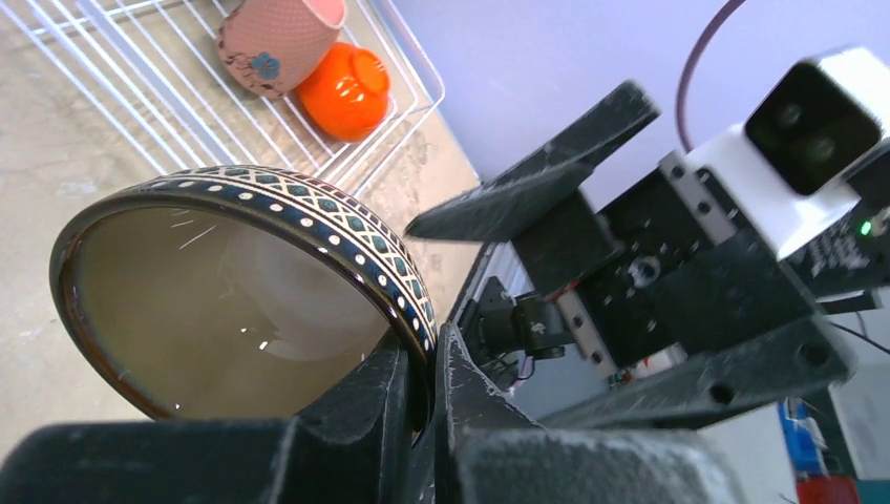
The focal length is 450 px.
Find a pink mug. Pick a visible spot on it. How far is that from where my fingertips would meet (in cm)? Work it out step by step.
Where the fingertips would meet: pixel (428, 329), depth ≈ 14.8 cm
Pink mug: pixel (279, 34), depth ≈ 38.0 cm
Forward = object depth - fingertip depth = 38.0 - 14.8 = 23.2 cm
Right of the fingertips ≈ -13.7 cm
Down from the fingertips ≈ -21.0 cm
Distance = √(forward² + right² + down²) = √(23.2² + (-13.7)² + (-21.0)²) = 34.2 cm
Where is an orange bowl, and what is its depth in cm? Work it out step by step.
Location: (341, 93)
Opposite edges: (319, 126), (379, 58)
Span in the image = √((379 - 319)² + (126 - 58)²) = 91 px
Physical span ≈ 9.9 cm
Depth = focal length · physical span / span in the image = 450 · 9.9 / 91 = 49.0 cm
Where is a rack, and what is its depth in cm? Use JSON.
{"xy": [128, 47], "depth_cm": 37.0}
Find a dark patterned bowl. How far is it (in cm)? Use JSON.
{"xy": [236, 282], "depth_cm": 16.5}
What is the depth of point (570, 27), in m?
0.650
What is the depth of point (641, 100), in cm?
20.0
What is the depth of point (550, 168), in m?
0.203
